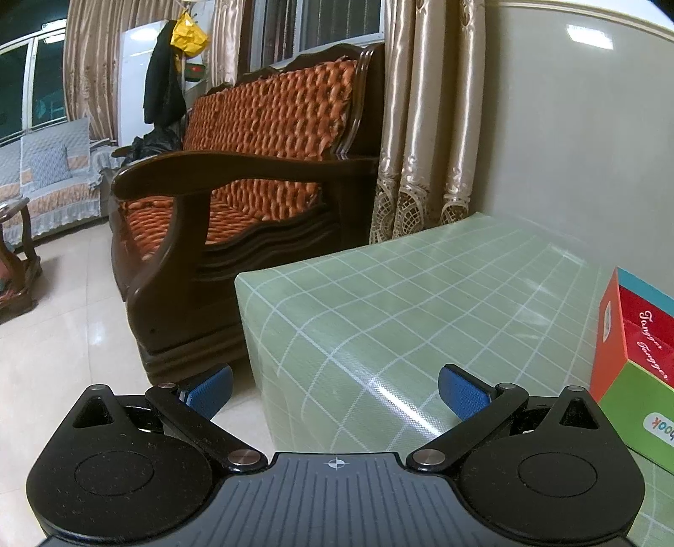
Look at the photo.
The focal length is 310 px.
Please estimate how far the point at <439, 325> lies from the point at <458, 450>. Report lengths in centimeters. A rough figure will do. 20cm
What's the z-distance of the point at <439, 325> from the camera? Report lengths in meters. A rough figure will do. 0.25m
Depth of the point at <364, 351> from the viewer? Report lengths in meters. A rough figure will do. 0.22m
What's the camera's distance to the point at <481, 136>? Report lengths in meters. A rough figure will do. 0.61m
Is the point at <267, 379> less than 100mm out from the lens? no
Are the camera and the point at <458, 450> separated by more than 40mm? yes
